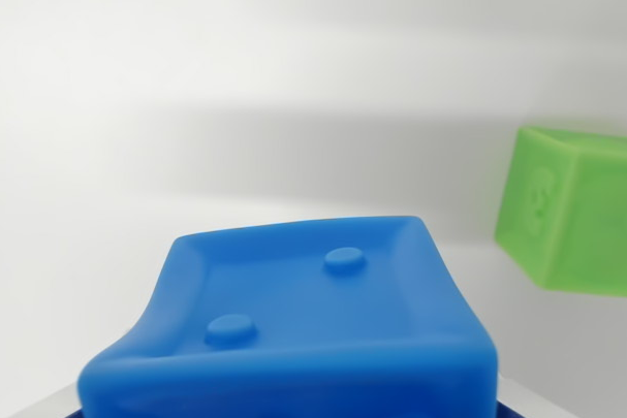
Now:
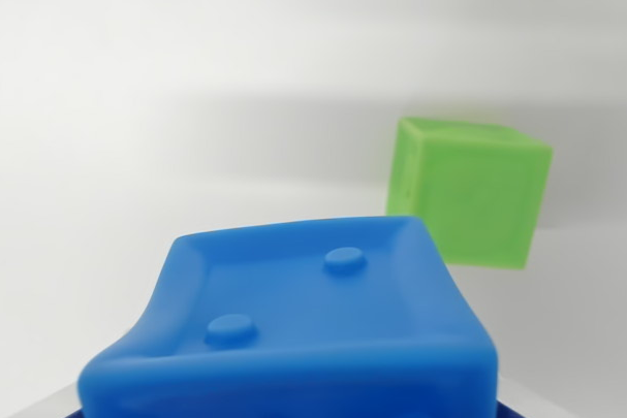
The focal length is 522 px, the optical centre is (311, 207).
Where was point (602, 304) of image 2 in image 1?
out of view
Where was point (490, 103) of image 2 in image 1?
[619, 112]
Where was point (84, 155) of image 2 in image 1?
[167, 162]
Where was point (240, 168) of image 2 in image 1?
[337, 179]
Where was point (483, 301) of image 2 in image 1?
[595, 329]
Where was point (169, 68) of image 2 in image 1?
[267, 69]
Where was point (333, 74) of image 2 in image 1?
[447, 77]
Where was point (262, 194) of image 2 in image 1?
[360, 208]
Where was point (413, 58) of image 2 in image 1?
[539, 60]
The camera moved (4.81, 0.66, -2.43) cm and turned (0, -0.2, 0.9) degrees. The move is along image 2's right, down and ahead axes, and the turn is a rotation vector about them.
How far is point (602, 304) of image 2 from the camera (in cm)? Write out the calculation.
In image 1: out of view, so can't triangulate
Depth ≈ 28.3 cm
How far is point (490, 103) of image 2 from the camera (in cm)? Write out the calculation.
In image 1: (619, 112)
Lens distortion: small
With the camera's turn undone = (619, 112) rotated by (0, 0.2, -0.9) degrees = (620, 107)
Shift in x = 620 - 490 = 130 px
Pixels from centre = 620 - 311 = 309 px
Depth = (focal length × move right - pixels from centre × move ahead) / shift = (522 × 4.81 - 309 × (-2.43)) / 130 = (2510.82 - (-750.87)) / 130 = 3261.69 / 130 = 25.1 cm
